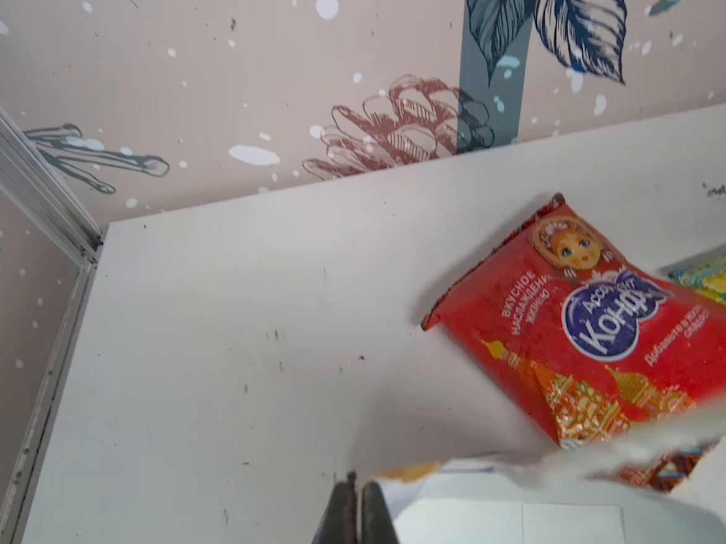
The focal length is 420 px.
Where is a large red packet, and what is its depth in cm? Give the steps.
Pixel: (606, 348)
Edges: (530, 416), (649, 278)
Span in the image = sqrt((649 - 530)^2 + (416 - 278)^2) = 182 px
Actual span: about 16.4 cm
Depth = focal length * actual span / span in the image = 420 * 16.4 / 182 = 37.8 cm
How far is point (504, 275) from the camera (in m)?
0.40
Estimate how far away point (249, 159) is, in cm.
56.6
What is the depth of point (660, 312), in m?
0.35
